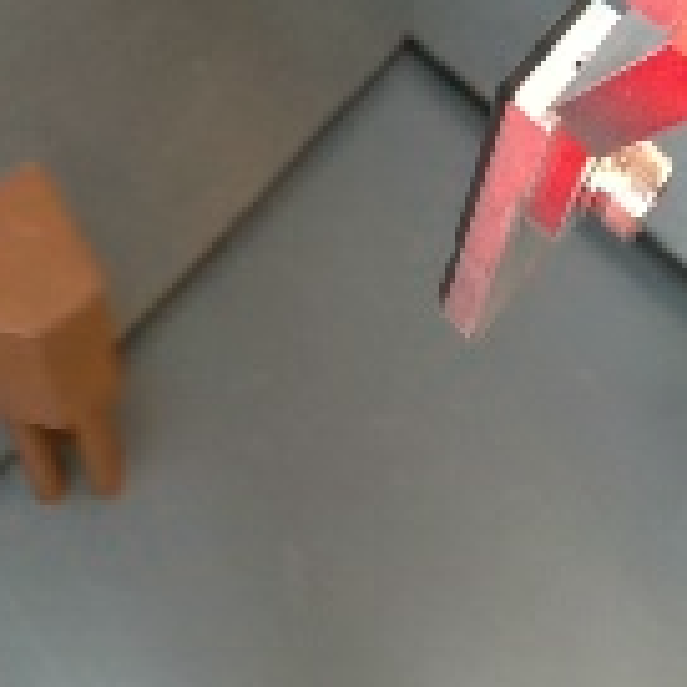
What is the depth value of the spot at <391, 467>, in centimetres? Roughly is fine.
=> 30 cm
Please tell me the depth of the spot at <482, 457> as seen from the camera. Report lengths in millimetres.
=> 303 mm
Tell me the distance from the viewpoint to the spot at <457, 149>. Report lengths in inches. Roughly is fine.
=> 14 in
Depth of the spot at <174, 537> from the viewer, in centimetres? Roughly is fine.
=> 28 cm
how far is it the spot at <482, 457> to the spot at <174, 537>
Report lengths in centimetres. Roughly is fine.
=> 11 cm
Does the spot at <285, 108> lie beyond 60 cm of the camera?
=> no
